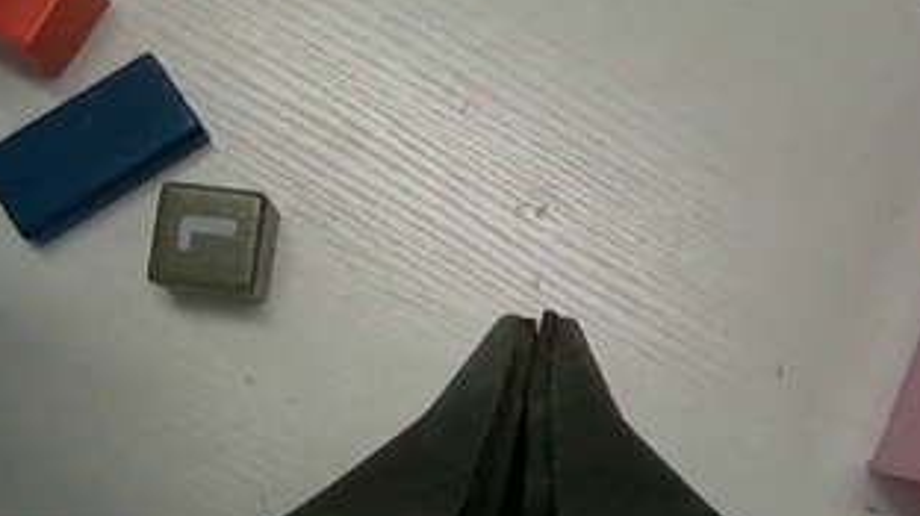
[request] Were the blue brick at (89,145) exchanged with an item placed at the very middle of the picture, in which direction, left or right, would the item be carried?
[reply] left
[request] In the picture, if the grey cube at (210,240) slid a little to the left, would the sideways gap between the grey cube at (210,240) and the red-orange cube at (30,4) widen?
[reply] no
[request] If the robot grabbed at the view's centre and missed the grey cube at (210,240), which way should the next attempt move, right or left?
[reply] left
